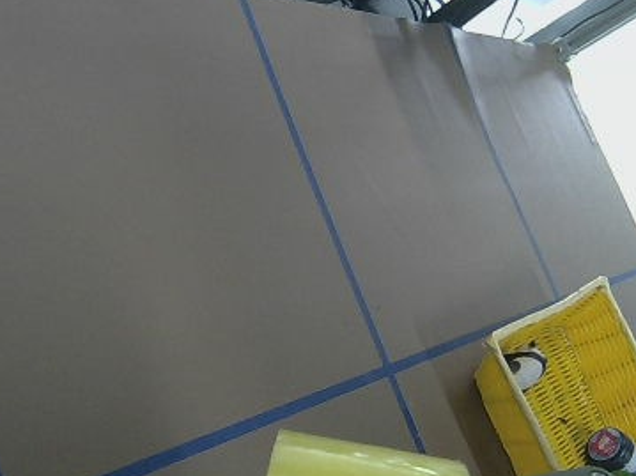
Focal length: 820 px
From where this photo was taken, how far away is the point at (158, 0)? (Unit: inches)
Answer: The point at (158, 0) sits about 28.4 in away.
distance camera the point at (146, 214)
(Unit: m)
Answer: It's 0.610 m away.
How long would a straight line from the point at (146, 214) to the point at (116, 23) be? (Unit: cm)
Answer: 17.1 cm
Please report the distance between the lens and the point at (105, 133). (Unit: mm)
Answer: Close to 613 mm.
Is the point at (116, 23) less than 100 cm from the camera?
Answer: yes
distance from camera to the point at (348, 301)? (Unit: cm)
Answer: It's roughly 74.5 cm from the lens.
